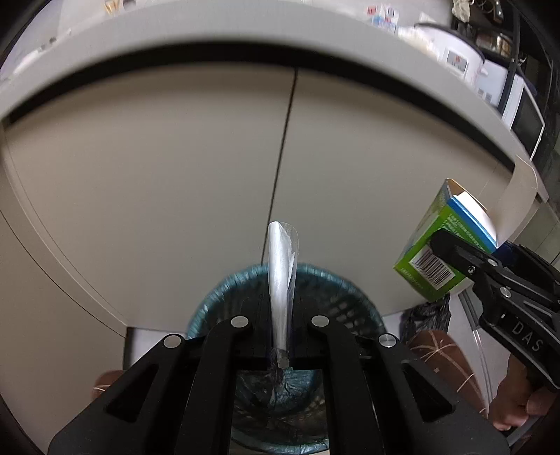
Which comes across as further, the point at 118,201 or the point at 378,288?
the point at 378,288

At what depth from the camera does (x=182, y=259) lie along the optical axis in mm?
297

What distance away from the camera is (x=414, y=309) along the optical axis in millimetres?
726

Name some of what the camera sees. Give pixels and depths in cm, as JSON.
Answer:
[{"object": "green box", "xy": [428, 254], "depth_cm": 12.1}, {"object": "cabinet doors", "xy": [175, 175], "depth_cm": 19.4}, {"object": "silvery wrapper", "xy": [282, 280], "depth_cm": 9.0}, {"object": "bin", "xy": [217, 308], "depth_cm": 27.9}]

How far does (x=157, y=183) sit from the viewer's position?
197 millimetres

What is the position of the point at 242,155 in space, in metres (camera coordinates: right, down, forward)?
(-0.033, -0.070, 0.192)

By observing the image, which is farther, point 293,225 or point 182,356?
point 293,225

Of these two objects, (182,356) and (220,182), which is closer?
(182,356)

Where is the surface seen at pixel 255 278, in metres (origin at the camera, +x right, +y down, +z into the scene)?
(-0.033, 0.072, 0.313)

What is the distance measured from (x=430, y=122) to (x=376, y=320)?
276 millimetres

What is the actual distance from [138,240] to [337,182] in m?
0.27

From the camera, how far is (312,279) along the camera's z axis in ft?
1.10

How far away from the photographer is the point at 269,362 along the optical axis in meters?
0.06

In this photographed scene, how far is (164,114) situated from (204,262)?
217 millimetres

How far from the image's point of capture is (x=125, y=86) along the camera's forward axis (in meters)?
0.12

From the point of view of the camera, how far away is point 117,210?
0.690 ft

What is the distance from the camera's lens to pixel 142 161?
17.4 centimetres

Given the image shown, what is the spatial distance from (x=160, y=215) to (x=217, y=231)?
0.244 ft
